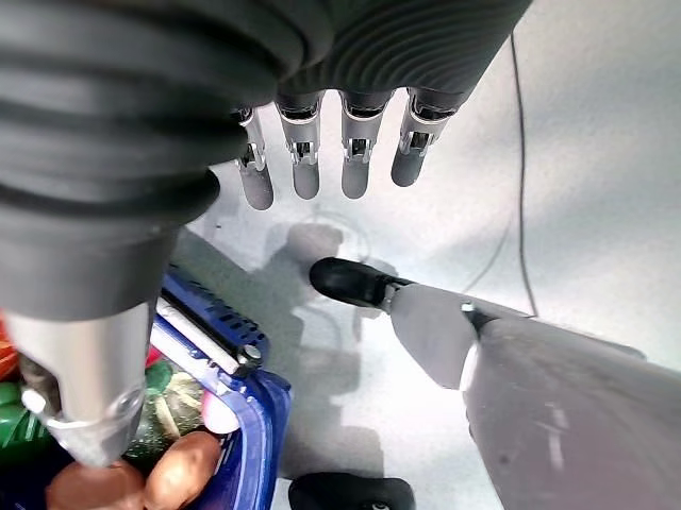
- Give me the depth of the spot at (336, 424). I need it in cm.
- It's about 59.7 centimetres away.
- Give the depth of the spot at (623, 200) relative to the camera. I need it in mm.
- Depth: 563 millimetres.
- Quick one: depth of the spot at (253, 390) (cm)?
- Around 23.2 centimetres.
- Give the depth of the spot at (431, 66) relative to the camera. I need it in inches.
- 3.3 inches from the camera.
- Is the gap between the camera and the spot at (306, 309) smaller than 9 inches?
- No
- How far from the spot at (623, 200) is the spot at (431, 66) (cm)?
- Straight line: 67.6 centimetres.
